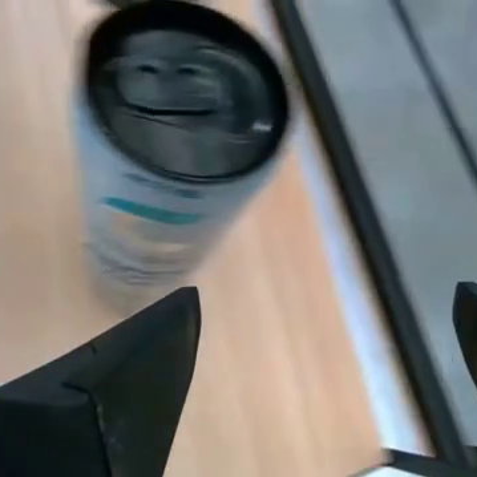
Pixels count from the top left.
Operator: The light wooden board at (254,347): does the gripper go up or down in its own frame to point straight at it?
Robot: down
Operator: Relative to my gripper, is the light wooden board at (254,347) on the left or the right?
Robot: left
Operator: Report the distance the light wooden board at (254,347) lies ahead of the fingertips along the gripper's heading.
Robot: 0.114 metres
